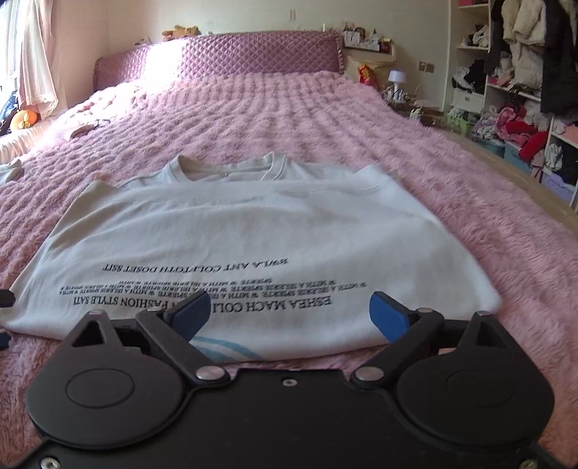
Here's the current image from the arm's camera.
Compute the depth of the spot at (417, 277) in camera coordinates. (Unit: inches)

8.2 in

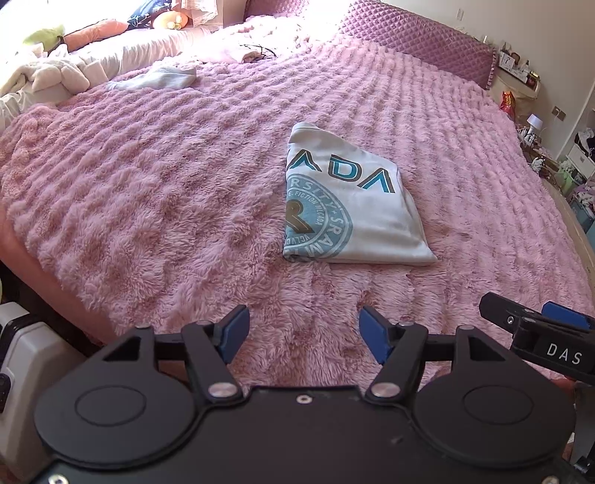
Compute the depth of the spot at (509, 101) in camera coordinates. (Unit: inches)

55.9 in

